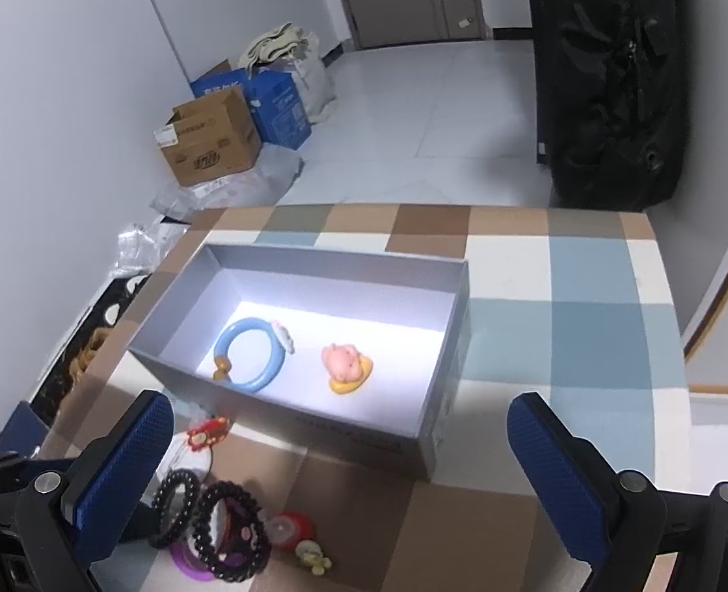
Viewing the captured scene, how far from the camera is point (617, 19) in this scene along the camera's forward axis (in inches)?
9.82

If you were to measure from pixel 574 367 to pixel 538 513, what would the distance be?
8.6 cm

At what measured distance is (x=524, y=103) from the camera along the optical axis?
131.8 cm

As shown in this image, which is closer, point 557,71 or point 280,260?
point 280,260

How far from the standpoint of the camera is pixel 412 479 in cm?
18.9

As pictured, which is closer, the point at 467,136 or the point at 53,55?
the point at 53,55

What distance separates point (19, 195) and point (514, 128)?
1.485 m

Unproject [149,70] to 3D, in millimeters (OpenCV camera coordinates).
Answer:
(-681, -722, 1004)

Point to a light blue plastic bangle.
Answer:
(250, 352)

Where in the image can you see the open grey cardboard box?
(436, 411)

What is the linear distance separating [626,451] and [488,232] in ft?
0.624

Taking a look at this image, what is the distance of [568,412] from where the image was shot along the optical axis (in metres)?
0.191

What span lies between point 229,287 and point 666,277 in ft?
1.059

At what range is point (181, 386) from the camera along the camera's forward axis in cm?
21.8

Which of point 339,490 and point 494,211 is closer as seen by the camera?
point 339,490

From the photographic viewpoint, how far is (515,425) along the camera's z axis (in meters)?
0.100

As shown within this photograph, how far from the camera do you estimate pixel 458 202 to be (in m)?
1.005

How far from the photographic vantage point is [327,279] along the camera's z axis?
249 mm

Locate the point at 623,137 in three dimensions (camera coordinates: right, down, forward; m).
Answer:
(0.281, -0.165, 0.340)
